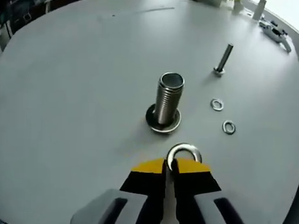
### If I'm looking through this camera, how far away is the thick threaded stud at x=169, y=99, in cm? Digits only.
10.4

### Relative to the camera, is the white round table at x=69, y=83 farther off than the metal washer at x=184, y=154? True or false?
true

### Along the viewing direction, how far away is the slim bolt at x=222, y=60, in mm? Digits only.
177

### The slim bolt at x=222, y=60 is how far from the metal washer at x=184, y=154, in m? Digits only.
0.153

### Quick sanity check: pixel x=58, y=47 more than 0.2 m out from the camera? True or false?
true

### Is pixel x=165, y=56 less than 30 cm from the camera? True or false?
true

